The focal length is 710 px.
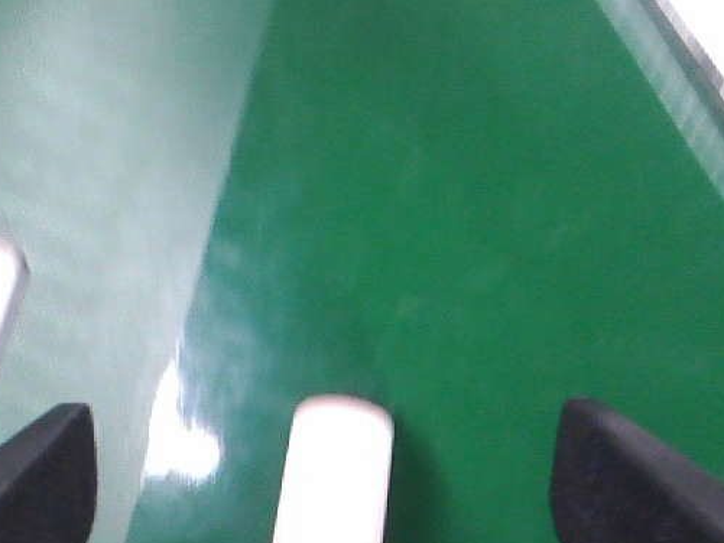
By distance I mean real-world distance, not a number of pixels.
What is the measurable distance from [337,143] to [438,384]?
12.5cm

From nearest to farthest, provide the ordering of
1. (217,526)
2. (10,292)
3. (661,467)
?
(661,467) → (217,526) → (10,292)

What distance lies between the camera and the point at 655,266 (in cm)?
33.3

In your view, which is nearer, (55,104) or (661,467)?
(661,467)

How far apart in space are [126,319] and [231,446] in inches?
3.04

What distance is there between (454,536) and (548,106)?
20.4 cm

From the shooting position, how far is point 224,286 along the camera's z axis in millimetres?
332

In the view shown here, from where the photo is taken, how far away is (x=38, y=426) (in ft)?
0.339

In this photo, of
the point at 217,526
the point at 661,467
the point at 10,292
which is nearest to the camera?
the point at 661,467

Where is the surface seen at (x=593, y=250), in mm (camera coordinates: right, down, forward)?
(106, -10, 335)

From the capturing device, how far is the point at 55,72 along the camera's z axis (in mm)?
356

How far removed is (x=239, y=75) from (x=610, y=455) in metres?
0.298

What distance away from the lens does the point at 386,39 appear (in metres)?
0.360

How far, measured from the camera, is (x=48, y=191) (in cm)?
34.2

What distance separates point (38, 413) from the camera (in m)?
0.320

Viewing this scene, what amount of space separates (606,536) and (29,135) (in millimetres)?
332

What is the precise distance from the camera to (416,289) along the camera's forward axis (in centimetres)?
33.1

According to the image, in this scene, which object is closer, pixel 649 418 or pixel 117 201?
pixel 649 418

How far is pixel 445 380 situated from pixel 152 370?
0.438ft

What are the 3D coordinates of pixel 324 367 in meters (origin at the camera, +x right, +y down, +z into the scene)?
(-0.017, 0.044, 0.323)

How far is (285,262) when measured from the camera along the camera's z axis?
33.4cm

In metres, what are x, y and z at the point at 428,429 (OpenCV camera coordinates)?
(0.029, 0.070, 0.317)

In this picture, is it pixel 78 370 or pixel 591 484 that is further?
pixel 78 370
